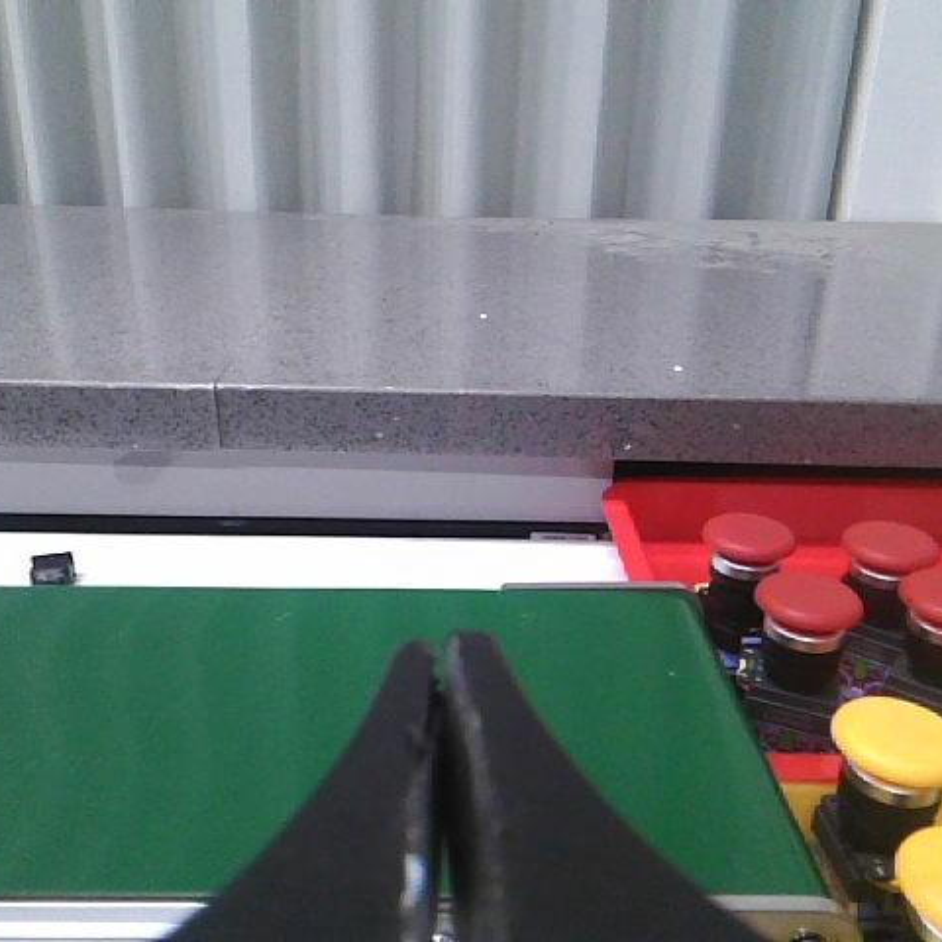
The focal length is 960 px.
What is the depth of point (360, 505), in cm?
56.8
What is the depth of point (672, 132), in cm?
103.8
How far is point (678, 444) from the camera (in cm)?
52.7
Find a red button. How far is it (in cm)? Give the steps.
Pixel: (746, 538)
Edges: (703, 538), (793, 538)
Size in pixels = 793 - 703 = 90 px
True size ≈ 3.6 cm
Distance = focal length * true size / size in pixels = 960 * 3.6 / 90 = 38.4 cm
